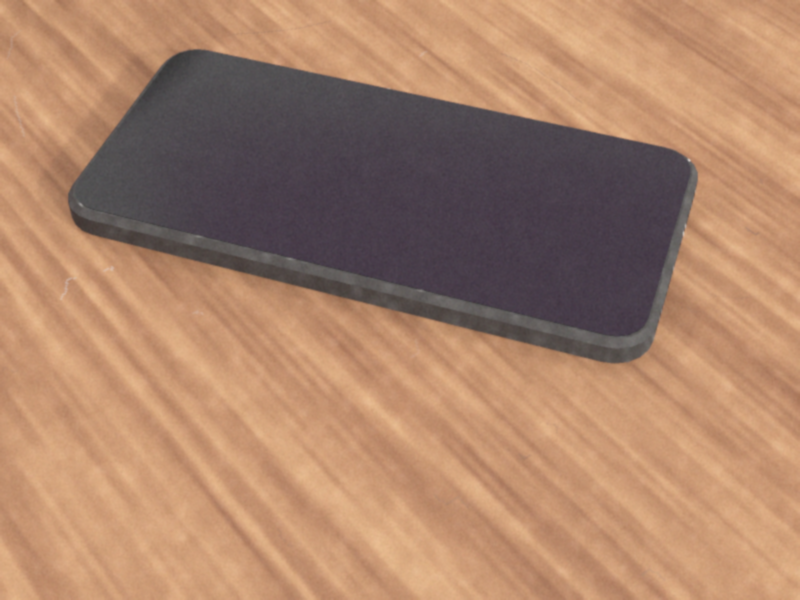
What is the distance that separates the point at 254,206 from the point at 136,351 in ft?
0.148

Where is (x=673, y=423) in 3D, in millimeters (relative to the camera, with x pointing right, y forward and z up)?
(57, 285, -26)

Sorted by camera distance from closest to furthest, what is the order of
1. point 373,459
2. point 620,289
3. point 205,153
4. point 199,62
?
point 373,459, point 620,289, point 205,153, point 199,62

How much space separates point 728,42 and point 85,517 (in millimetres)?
217

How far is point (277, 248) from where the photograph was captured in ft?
1.014

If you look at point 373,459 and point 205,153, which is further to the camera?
point 205,153

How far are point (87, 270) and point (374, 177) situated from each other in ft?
0.231

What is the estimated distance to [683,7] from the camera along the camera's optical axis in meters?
0.386

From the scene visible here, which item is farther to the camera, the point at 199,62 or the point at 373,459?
the point at 199,62

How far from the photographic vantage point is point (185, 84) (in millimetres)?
350

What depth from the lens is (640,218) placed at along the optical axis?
0.316 m

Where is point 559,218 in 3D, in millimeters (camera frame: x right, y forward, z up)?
(37, 316, 19)

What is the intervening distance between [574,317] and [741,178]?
7.2 cm

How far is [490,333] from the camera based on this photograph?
300mm

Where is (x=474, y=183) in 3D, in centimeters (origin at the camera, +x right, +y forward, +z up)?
(1.8, 32.4, 2.8)

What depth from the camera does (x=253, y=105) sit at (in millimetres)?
344

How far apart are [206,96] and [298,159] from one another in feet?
0.113

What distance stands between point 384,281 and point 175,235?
0.050 metres

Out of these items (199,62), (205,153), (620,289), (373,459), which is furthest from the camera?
(199,62)

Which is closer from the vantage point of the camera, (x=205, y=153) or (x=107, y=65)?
(x=205, y=153)

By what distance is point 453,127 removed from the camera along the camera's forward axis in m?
0.338

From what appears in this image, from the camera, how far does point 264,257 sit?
308 mm

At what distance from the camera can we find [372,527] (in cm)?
26.8
